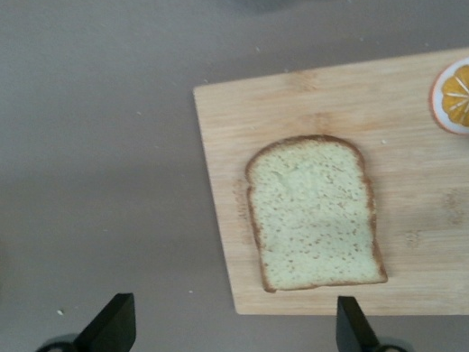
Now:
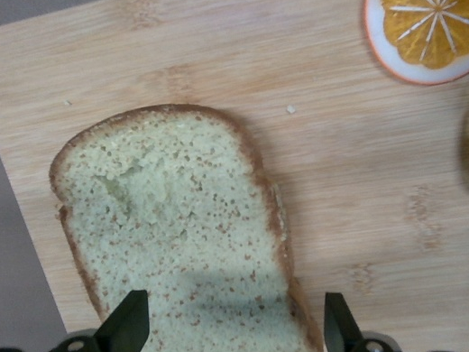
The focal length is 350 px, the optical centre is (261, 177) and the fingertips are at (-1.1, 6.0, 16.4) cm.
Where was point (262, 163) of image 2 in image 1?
[366, 171]
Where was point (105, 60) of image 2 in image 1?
[281, 106]
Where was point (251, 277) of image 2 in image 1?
[353, 232]
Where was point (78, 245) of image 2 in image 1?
[255, 208]
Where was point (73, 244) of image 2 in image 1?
[251, 207]
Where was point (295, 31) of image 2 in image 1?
[391, 100]
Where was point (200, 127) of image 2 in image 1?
[337, 150]
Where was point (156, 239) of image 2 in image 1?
[301, 208]
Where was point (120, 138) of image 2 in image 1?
[290, 152]
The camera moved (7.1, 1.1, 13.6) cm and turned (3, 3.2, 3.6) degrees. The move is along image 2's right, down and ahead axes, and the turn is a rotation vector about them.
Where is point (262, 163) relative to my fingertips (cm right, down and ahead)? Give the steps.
Match in image 1: (366, 171)
Lens distortion: small
Without the rotation = (366, 171) rotated by (-3, -3.2, -3.6) degrees = (345, 183)
Disparity in x = 345 − 262 = 83 px
Pixels from centre = 345 − 261 = 84 px
Depth = (focal length × move right − pixels from centre × move ahead) / disparity = (350 × 7.1 − 84 × 13.6) / 83 = (2485 − 1142.4) / 83 = 1342.6 / 83 = 16.2 cm
Right of the camera = (x − centre x) × depth / focal length = (262 − 261) × 16.2 / 350 = 0.0 cm
Down from the camera = (y − centre y) × depth / focal length = (163 − 177) × 16.2 / 350 = -0.6 cm
From the fingertips = (right, down, depth) − fingertips = (0.0, -0.6, 16.2) − (-1.1, 6.0, 16.4) = (1.1, -6.6, -0.2) cm
Between the fingers? no
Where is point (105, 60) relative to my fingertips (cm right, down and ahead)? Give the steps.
Match in image 1: (281, 106)
Lens distortion: small
Without the rotation = (281, 106) rotated by (-3, -3.2, -3.6) degrees = (257, 124)
Disparity in x = 257 − 105 = 152 px
Pixels from centre = 257 − 261 = -4 px
Depth = (focal length × move right − pixels from centre × move ahead) / disparity = (350 × 7.1 − (-4) × 13.6) / 152 = (2485 − (-54.4)) / 152 = 2539.4 / 152 = 16.7 cm
Right of the camera = (x − centre x) × depth / focal length = (105 − 261) × 16.7 / 350 = -7.4 cm
Down from the camera = (y − centre y) × depth / focal length = (60 − 177) × 16.7 / 350 = -5.6 cm
From the fingertips = (right, down, depth) − fingertips = (-7.4, -5.6, 16.7) − (-1.1, 6.0, 16.4) = (-6.3, -11.6, 0.3) cm
Between the fingers? no
